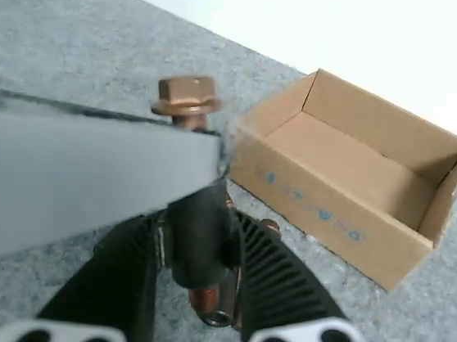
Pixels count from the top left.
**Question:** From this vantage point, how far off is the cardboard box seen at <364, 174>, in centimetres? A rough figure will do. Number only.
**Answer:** 33

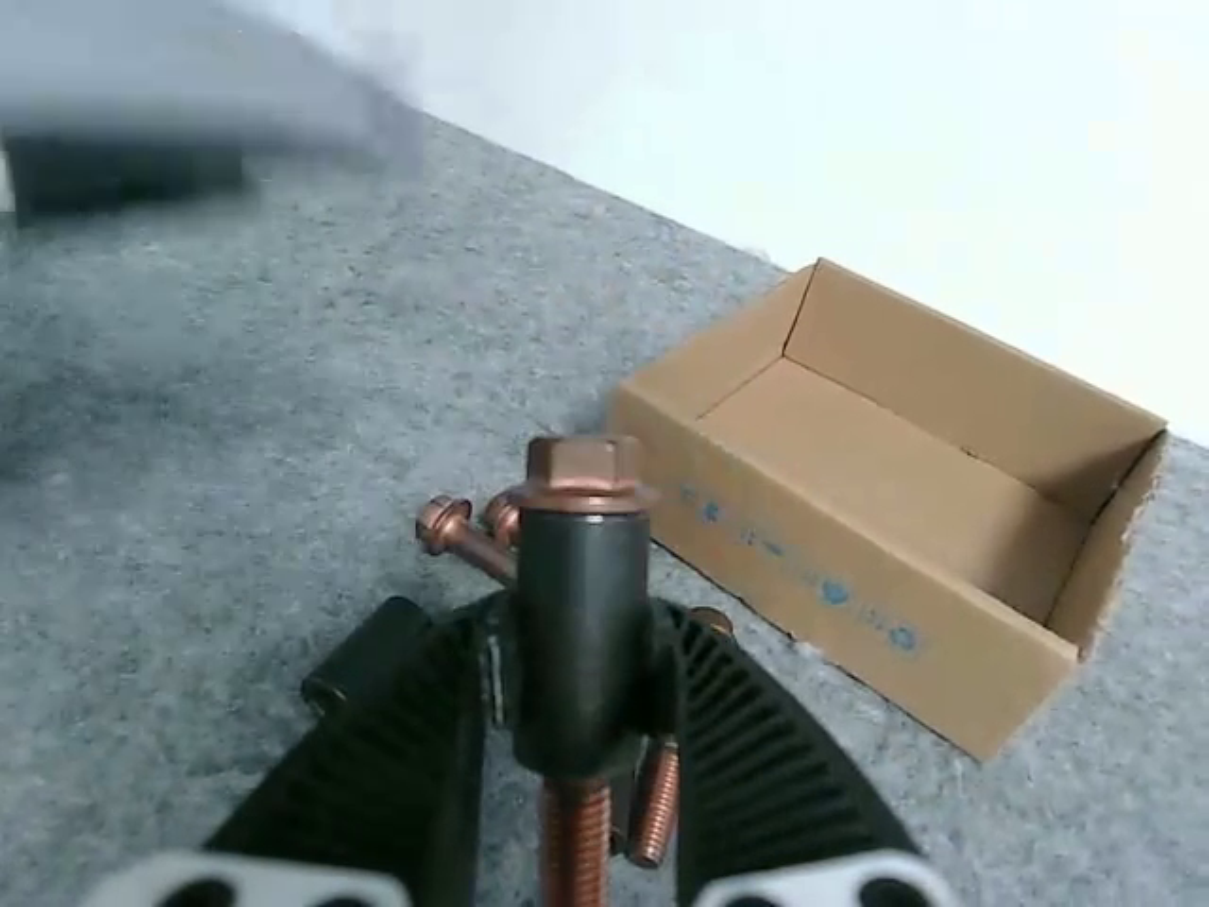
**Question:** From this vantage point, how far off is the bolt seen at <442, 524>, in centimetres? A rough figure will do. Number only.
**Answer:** 26

